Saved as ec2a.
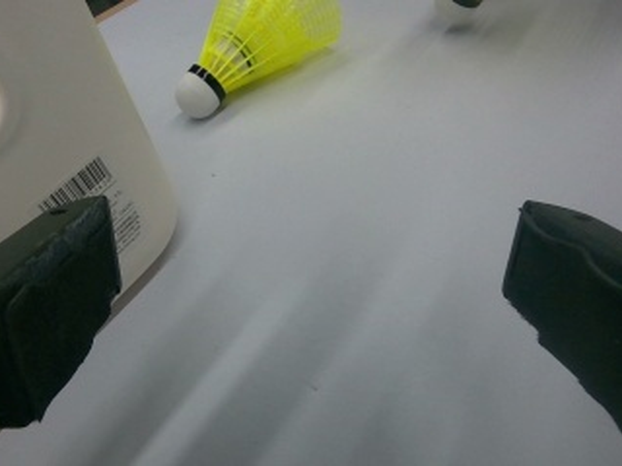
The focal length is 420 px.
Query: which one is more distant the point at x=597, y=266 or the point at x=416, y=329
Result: It's the point at x=416, y=329.
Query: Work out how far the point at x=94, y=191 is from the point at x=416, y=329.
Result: Roughly 12 cm in a straight line.
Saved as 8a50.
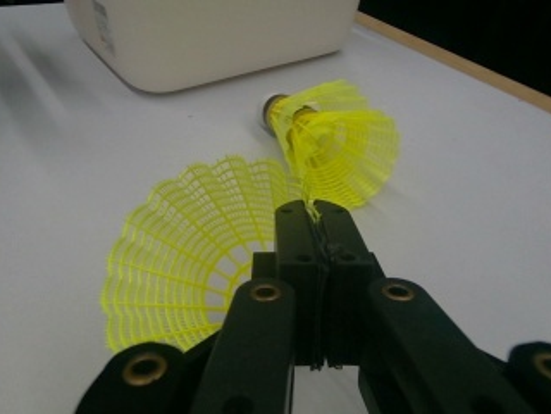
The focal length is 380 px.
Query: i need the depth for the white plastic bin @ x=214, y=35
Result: 28 cm from the camera.
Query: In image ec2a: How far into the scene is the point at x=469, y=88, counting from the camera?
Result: 23 cm, roughly.
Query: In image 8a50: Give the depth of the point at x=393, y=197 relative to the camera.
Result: 24 cm from the camera.
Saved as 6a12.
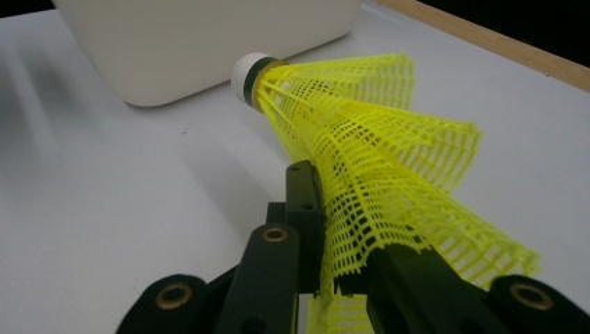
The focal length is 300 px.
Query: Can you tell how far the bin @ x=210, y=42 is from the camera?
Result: Its depth is about 21 cm.
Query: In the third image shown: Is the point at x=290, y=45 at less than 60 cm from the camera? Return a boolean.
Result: True
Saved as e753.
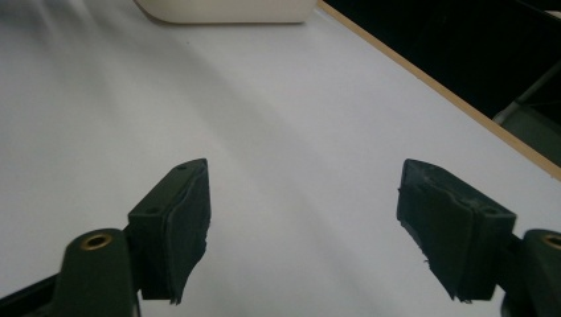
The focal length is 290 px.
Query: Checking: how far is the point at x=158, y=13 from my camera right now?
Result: 30 cm or so.
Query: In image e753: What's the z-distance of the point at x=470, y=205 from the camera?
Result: The camera is 7 cm from the point at x=470, y=205.
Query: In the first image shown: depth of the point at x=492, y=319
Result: Its depth is about 14 cm.
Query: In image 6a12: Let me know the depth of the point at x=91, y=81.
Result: Roughly 25 cm from the viewpoint.
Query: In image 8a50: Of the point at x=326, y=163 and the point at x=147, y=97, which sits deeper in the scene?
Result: The point at x=147, y=97 is the more distant one.
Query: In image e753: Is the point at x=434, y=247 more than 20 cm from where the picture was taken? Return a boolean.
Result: False
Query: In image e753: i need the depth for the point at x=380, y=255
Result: It's 19 cm away.
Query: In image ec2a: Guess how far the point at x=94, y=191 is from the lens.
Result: Close to 13 cm.
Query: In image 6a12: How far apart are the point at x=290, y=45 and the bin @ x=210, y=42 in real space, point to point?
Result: Estimated: 7 cm.
